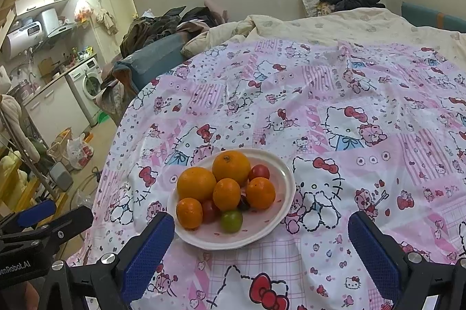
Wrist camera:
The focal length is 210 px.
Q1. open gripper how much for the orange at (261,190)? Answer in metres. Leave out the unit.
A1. 0.041

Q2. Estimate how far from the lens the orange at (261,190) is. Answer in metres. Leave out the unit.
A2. 0.287

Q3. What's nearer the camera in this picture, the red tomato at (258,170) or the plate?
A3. plate

